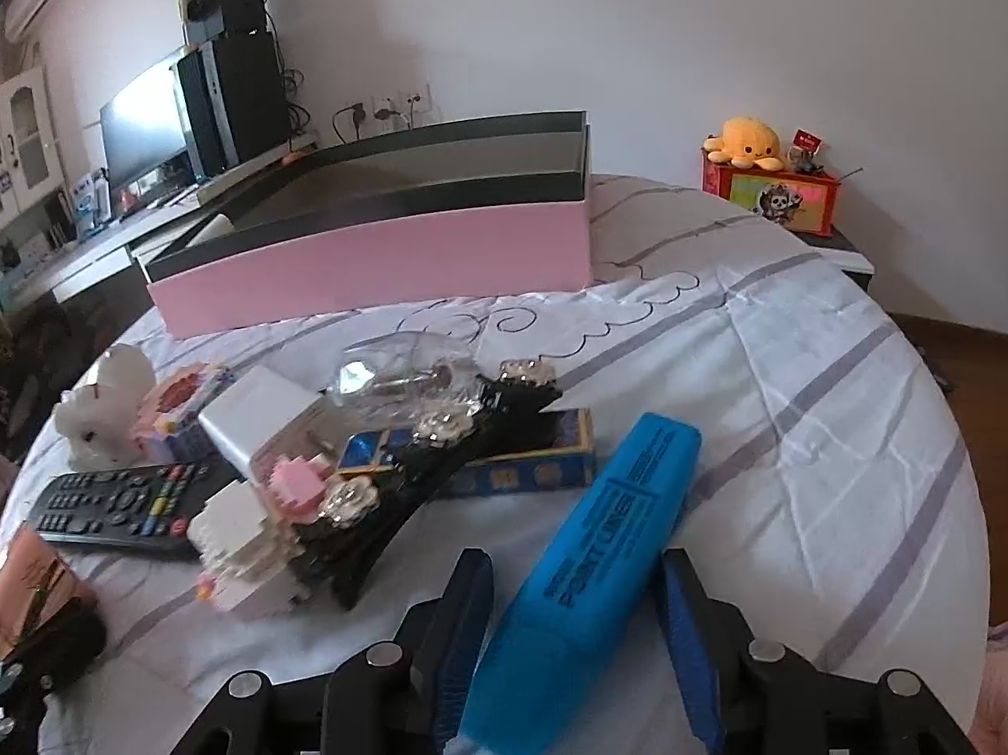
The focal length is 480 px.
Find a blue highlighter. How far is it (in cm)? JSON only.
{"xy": [556, 639], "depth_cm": 9.2}
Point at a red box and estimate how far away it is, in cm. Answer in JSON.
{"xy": [799, 202], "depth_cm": 95.9}
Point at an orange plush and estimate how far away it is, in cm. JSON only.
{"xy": [746, 143], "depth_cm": 88.7}
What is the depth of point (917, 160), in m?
0.956
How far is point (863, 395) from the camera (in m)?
0.156
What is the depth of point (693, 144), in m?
1.060
